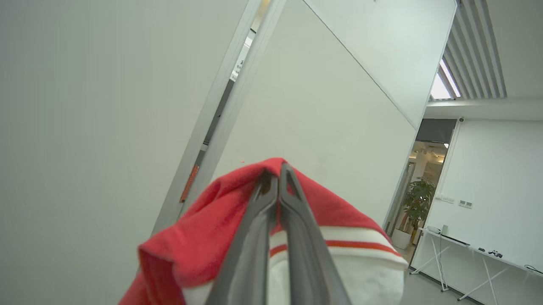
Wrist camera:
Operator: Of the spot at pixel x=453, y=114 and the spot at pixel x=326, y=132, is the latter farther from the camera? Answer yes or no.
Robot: no
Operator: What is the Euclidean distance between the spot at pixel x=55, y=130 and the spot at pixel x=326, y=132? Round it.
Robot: about 0.7 m
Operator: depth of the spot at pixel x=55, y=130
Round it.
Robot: about 0.4 m
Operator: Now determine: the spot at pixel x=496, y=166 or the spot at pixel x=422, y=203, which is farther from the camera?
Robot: the spot at pixel x=422, y=203
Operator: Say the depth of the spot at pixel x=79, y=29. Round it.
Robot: about 0.3 m
